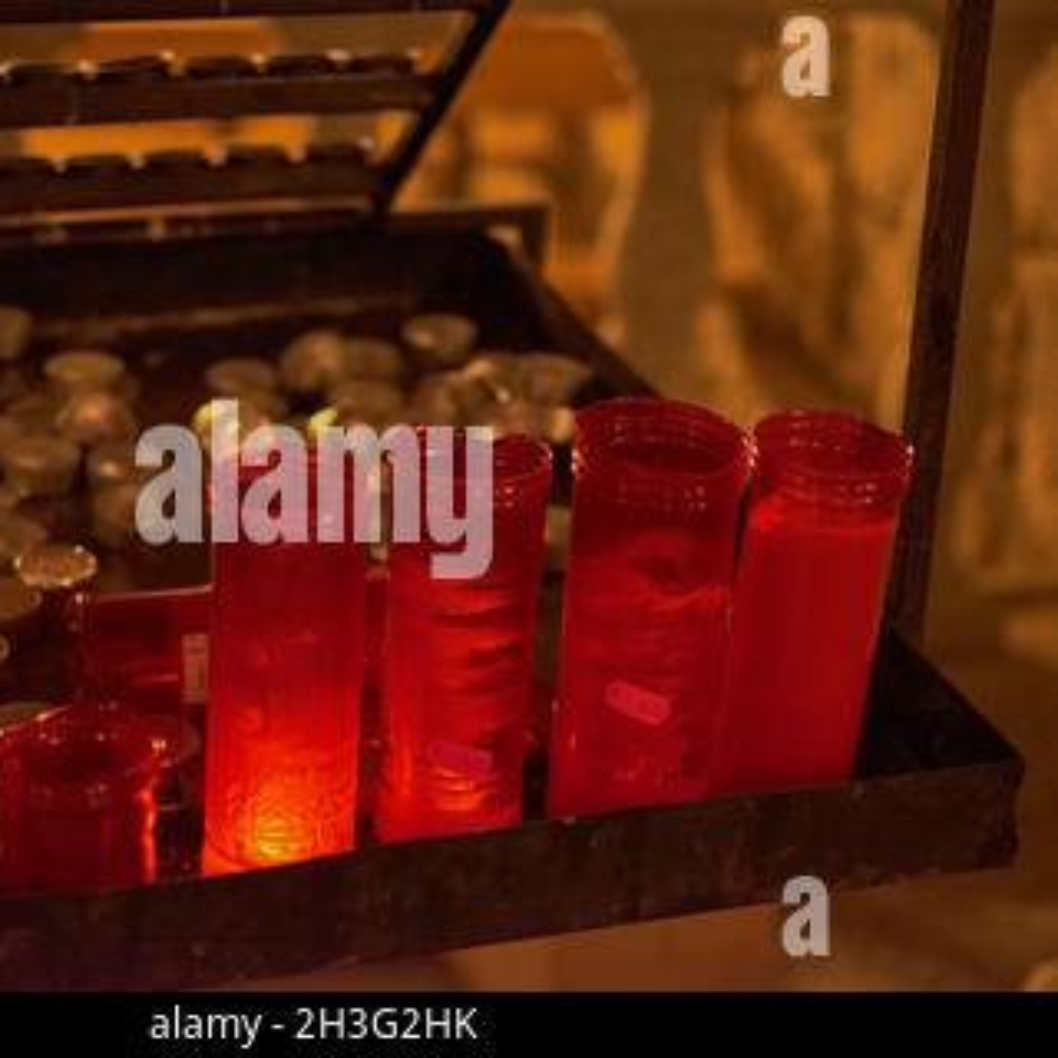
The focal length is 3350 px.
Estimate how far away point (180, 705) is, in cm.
146.3
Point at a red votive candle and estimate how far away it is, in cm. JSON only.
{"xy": [646, 603], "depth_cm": 133.6}
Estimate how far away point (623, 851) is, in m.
1.326
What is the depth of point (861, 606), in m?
1.356
